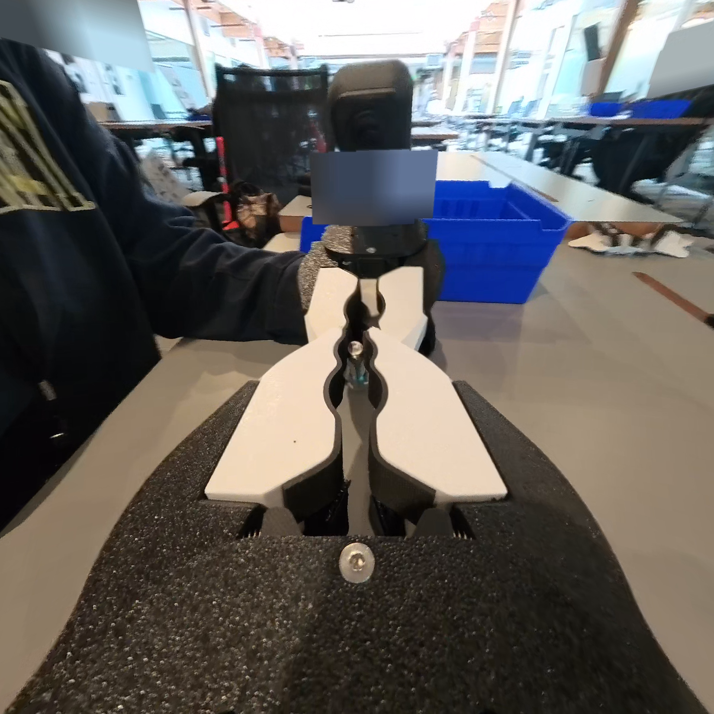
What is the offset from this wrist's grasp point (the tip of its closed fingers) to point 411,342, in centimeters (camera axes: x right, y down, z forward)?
(2.9, 0.3, 1.6)

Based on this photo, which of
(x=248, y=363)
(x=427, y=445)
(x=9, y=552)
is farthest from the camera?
(x=248, y=363)

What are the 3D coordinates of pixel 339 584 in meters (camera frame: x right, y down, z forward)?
(-0.003, 0.035, 0.046)

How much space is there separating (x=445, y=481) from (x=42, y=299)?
27.2cm

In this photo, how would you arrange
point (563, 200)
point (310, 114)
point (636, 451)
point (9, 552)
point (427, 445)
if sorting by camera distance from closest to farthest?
1. point (427, 445)
2. point (9, 552)
3. point (636, 451)
4. point (563, 200)
5. point (310, 114)

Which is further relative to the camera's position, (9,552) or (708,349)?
(708,349)

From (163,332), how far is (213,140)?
392.1cm

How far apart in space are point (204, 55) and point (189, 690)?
745.2 cm

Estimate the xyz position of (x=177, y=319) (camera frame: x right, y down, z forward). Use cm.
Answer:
(-19.0, -4.0, 31.9)

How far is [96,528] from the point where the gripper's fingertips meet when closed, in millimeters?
193

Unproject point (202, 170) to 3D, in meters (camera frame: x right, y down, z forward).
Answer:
(-1.508, -1.816, 2.923)

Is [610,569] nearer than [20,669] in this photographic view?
Yes

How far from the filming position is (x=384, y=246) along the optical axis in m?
0.201

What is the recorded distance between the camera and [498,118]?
431.1 cm

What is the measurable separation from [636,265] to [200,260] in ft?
2.017

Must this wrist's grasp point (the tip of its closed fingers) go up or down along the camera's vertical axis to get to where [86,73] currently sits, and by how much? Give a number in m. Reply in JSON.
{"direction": "up", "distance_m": 3.774}

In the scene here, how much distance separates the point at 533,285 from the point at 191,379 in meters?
0.385

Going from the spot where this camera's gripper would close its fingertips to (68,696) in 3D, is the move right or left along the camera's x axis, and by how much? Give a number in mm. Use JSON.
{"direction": "left", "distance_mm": 35}

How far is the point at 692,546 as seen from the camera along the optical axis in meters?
0.167

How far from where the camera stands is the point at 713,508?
0.600 feet

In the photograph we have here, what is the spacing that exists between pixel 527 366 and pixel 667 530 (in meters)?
0.146

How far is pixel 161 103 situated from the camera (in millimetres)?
4335

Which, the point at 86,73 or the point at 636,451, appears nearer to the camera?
the point at 636,451

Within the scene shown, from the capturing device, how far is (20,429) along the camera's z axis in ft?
0.614

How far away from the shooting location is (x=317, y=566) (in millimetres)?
48

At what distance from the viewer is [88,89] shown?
4036 mm

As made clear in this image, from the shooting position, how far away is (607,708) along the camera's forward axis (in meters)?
0.036
